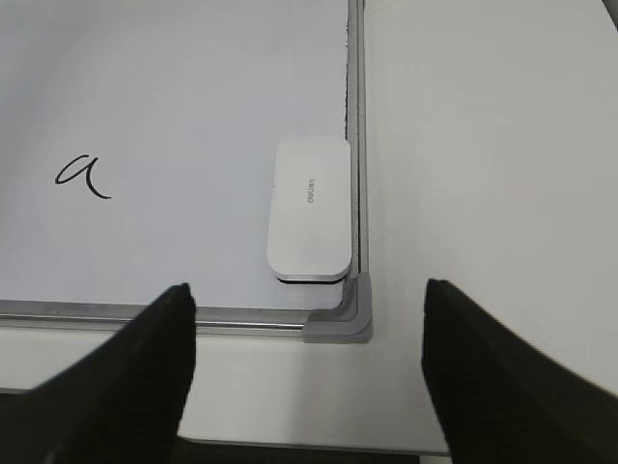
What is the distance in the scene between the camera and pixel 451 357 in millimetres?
99

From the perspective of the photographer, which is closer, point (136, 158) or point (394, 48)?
point (136, 158)

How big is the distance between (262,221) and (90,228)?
0.472 feet

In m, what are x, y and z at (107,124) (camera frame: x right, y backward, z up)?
(-0.199, -0.467, 0.088)

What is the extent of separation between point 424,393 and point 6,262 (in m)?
0.34

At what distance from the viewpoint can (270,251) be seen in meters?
0.37

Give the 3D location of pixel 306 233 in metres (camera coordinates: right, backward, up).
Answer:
(-0.004, -0.384, -0.015)

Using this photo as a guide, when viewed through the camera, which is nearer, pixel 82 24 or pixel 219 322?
pixel 219 322

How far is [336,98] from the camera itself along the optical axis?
1.521 feet

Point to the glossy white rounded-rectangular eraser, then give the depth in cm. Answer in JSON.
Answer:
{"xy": [309, 211], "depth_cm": 39.6}

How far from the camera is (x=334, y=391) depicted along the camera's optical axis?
32.0cm

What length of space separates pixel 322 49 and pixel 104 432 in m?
0.49

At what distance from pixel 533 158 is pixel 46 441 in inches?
17.17

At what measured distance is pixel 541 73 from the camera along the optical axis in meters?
0.48

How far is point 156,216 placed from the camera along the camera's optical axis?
1.320 ft

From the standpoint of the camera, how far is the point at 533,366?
80mm

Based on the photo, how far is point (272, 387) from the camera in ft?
1.06

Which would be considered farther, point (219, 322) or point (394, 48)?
point (394, 48)
